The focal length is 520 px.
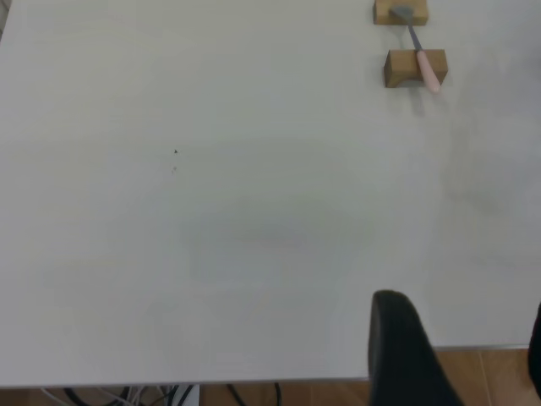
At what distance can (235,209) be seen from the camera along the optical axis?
51.2cm

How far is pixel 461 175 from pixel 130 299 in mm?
346

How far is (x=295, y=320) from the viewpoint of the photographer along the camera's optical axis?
46.6cm

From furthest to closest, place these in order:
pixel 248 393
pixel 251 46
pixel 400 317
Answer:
pixel 248 393 > pixel 251 46 > pixel 400 317

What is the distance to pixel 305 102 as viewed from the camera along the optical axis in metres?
0.568

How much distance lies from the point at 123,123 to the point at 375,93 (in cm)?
27.5

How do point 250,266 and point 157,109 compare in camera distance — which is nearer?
point 250,266

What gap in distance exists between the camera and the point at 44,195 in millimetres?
519

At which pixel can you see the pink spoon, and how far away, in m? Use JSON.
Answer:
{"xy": [421, 52], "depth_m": 0.550}

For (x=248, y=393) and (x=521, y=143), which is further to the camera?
(x=248, y=393)

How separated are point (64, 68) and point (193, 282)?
0.297 m

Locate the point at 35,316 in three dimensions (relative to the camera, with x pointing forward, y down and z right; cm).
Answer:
(46.8, 9.7, -21.6)

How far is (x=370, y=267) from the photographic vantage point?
48.7 cm

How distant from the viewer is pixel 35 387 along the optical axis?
0.445 metres

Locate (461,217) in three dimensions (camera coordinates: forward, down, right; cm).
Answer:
(50.9, 0.9, 18.1)

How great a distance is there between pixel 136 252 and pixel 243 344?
0.135 m

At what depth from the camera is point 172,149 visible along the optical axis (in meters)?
0.542

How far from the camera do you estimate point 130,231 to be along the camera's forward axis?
50.3 centimetres
